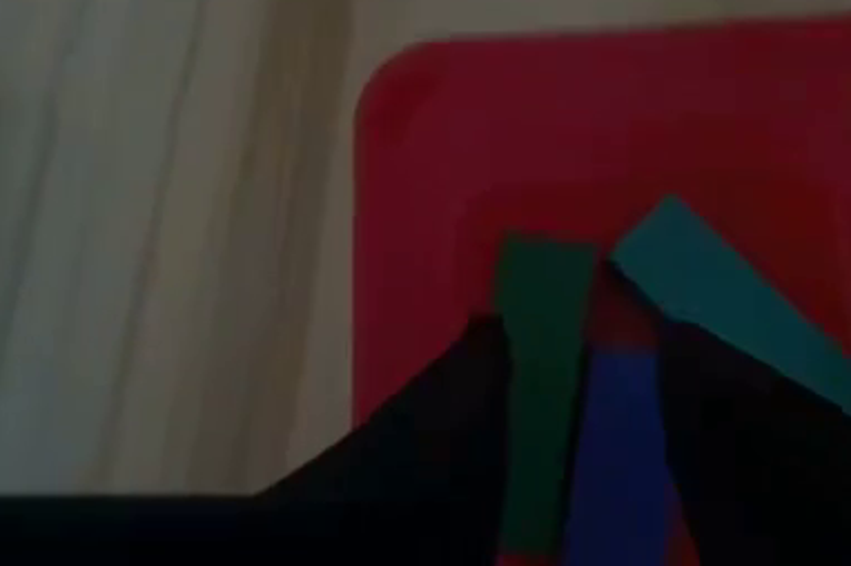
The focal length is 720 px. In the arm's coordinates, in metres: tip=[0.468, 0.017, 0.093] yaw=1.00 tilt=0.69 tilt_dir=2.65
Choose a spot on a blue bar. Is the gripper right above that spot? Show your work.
Blue bar: pixel (615, 469)
Going straight down, the gripper lands at: (588, 404)
Gap right in the picture: about 0.005 m
Gap up in the picture: about -0.016 m
Picture right, in the arm's axes = (cos(yaw), sin(yaw)) = (cos(1.00), sin(1.00)) = (0.540, 0.841)
Picture up, in the arm's axes = (-sin(yaw), cos(yaw)) = (-0.841, 0.540)
Move = gap right * picture right + gap up * picture up = 0.005 * (0.540, 0.841) + (-0.016) * (-0.841, 0.540) = (0.016, -0.004) m
Target = tip + move = (0.468, 0.017) + (0.016, -0.004) = (0.484, 0.013) m
Length of the move = sqrt(0.016^2 + (-0.004)^2) = 0.016 m
Lined up (within 0.02 m)? 0.016 < 0.02, so yes
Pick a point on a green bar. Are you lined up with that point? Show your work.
Green bar: pixel (544, 328)
Going straight down, the gripper lands at: (588, 404)
Gap right in the picture: about -0.011 m
Gap up in the picture: about 0.018 m
Picture right, in the arm's axes = (cos(yaw), sin(yaw)) = (cos(1.00), sin(1.00)) = (0.540, 0.841)
Picture up, in the arm's axes = (-sin(yaw), cos(yaw)) = (-0.841, 0.540)
Move = gap right * picture right + gap up * picture up = -0.011 * (0.540, 0.841) + 0.018 * (-0.841, 0.540) = (-0.021, 0.000) m
Target = tip + move = (0.468, 0.017) + (-0.021, 0.000) = (0.447, 0.017) m
Length of the move = sqrt((-0.021)^2 + 0.000^2) = 0.021 m
Lined up (within 0.02 m)? 0.021 >= 0.02, so no
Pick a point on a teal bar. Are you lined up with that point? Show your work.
Teal bar: pixel (731, 315)
Going straight down, the gripper lands at: (588, 404)
Gap right in the picture: about 0.036 m
Gap up in the picture: about 0.020 m
Picture right, in the arm's axes = (cos(yaw), sin(yaw)) = (cos(1.00), sin(1.00)) = (0.540, 0.841)
Picture up, in the arm's axes = (-sin(yaw), cos(yaw)) = (-0.841, 0.540)
Move = gap right * picture right + gap up * picture up = 0.036 * (0.540, 0.841) + 0.020 * (-0.841, 0.540) = (0.003, 0.041) m
Target = tip + move = (0.468, 0.017) + (0.003, 0.041) = (0.471, 0.058) m
Length of the move = sqrt(0.003^2 + 0.041^2) = 0.041 m
Lined up (within 0.02 m)? 0.041 >= 0.02, so no
